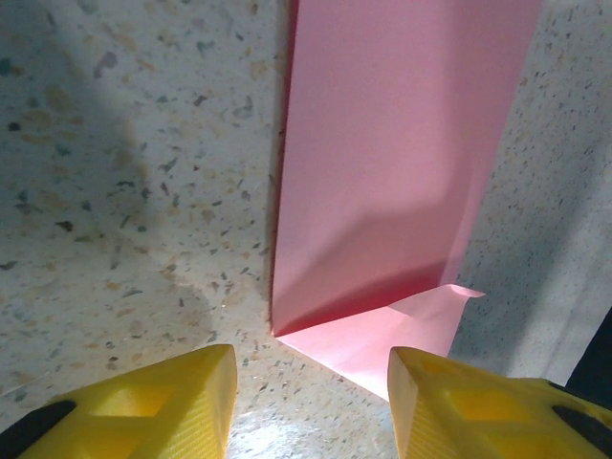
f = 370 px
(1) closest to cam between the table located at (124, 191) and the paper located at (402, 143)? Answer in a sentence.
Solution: The table is nearer the lens.
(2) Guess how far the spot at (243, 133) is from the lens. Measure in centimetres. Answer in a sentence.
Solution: The camera is 8.2 centimeters from the spot at (243, 133).
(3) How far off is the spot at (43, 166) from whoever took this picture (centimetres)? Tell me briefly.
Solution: Roughly 6.2 centimeters.
